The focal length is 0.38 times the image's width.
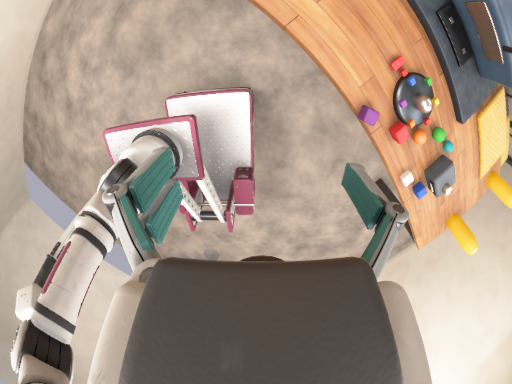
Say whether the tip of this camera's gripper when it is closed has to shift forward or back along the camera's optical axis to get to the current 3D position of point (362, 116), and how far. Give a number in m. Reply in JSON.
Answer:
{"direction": "forward", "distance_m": 0.365}

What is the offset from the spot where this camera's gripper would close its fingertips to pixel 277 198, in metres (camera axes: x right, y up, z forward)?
(0.189, -0.072, 1.597)

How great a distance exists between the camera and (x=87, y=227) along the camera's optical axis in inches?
9.39

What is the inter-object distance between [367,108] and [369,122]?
0.04m

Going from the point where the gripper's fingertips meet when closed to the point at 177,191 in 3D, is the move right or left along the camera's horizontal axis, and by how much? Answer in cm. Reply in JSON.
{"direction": "left", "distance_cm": 6.1}

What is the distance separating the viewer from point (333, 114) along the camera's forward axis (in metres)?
1.26

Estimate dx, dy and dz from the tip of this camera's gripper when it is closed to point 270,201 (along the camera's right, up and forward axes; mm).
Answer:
(128, -99, 1619)

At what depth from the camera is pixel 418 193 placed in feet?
2.11

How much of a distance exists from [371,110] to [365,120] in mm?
37

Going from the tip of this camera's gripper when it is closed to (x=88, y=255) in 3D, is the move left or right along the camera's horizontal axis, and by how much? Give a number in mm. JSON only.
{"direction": "left", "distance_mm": 274}

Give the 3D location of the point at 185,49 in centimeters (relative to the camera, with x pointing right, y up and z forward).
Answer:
(-47.0, 95.1, 99.0)

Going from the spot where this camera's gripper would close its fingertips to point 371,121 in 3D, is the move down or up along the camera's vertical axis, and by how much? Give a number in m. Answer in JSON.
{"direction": "up", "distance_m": 0.200}

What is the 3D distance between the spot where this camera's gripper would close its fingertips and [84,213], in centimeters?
34.7

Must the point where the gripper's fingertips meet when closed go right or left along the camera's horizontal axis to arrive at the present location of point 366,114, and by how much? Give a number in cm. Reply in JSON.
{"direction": "right", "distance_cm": 32.5}

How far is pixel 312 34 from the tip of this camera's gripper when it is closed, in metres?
0.52

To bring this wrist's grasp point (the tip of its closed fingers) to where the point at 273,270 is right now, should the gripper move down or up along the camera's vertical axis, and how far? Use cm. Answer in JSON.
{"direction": "down", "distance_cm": 2.3}

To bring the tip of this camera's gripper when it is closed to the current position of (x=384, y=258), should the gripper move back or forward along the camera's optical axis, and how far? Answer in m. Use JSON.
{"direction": "back", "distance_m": 0.066}

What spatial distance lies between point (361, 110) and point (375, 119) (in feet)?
0.17

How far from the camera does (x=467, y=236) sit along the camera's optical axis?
2.120ft

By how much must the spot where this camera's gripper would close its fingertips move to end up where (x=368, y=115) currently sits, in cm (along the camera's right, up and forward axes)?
(33.1, 21.4, 34.7)
